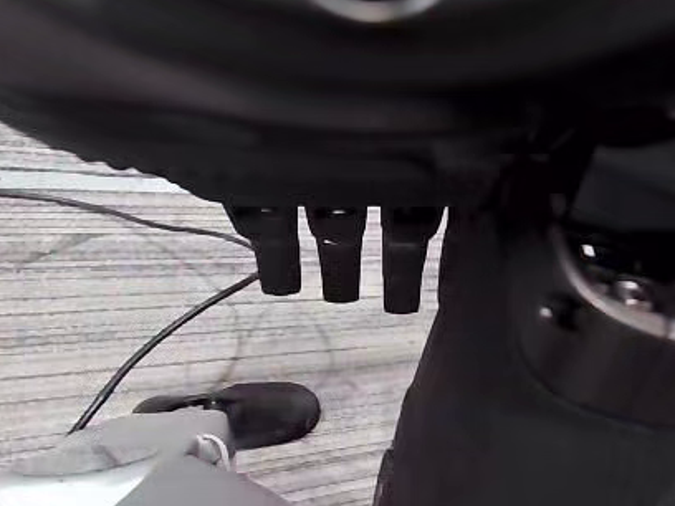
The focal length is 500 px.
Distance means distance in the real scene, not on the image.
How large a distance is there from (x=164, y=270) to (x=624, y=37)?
559mm

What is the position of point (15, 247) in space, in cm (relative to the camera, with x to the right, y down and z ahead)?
(-31.4, -0.3, 53.4)

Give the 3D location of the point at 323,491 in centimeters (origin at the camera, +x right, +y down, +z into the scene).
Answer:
(-1.6, 27.4, 55.0)

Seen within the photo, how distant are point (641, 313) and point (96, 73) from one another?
0.056 metres

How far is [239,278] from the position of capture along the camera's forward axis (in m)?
0.575

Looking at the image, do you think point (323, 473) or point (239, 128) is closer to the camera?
point (239, 128)

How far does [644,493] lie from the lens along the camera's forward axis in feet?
0.179

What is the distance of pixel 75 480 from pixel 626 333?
231mm

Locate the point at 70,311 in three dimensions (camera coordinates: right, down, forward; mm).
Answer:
(-263, 61, 527)

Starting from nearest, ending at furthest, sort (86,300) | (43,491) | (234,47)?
(234,47), (43,491), (86,300)

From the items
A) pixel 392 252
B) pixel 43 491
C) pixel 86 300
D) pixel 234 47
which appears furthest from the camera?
pixel 86 300

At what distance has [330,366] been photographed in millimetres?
588

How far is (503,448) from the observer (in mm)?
58

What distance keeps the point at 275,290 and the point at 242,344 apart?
1.421 feet

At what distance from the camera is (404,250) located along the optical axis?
0.137m

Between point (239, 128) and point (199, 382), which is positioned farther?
point (199, 382)

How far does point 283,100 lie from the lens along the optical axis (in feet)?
0.163

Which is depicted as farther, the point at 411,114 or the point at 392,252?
the point at 392,252

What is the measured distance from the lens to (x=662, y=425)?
49 mm

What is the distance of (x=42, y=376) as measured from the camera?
50.6cm

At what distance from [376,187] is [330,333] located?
547 millimetres

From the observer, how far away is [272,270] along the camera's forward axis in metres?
0.142

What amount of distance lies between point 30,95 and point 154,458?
8.32 inches
